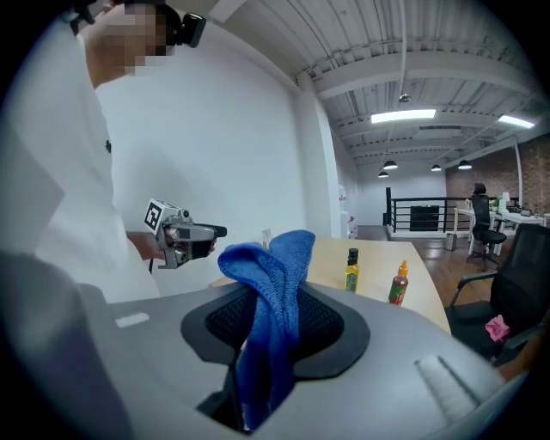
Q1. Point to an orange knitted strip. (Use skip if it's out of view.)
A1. skip

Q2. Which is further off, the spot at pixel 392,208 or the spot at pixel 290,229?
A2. the spot at pixel 392,208

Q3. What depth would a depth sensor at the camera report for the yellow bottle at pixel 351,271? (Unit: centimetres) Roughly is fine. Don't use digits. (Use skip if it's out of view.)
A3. thirty-seven centimetres

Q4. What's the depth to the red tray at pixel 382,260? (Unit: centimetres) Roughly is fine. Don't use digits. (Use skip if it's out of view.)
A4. skip

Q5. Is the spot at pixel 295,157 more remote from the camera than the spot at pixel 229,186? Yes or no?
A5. yes

